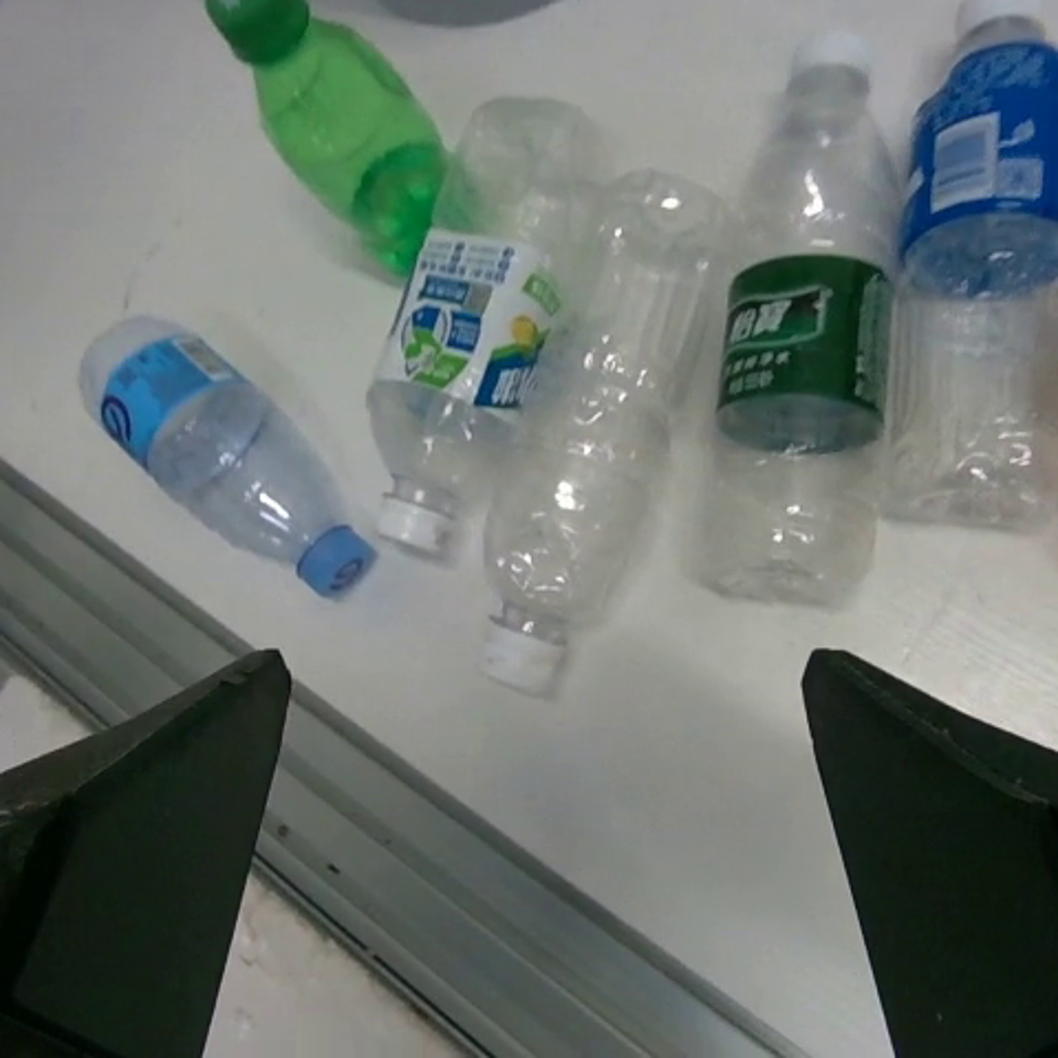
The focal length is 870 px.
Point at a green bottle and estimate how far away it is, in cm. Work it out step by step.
Location: (349, 126)
Edges: (282, 157), (393, 70)
Size in pixels = sqrt((393 - 282)^2 + (157 - 70)^2) = 141 px
Actual size ≈ 5.7 cm
Distance from the camera = focal length * actual size / size in pixels = 870 * 5.7 / 141 = 35.2 cm
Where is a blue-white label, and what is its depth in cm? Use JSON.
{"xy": [999, 133], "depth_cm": 29.8}
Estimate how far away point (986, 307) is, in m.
0.335
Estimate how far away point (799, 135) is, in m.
0.344
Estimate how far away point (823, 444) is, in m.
0.312
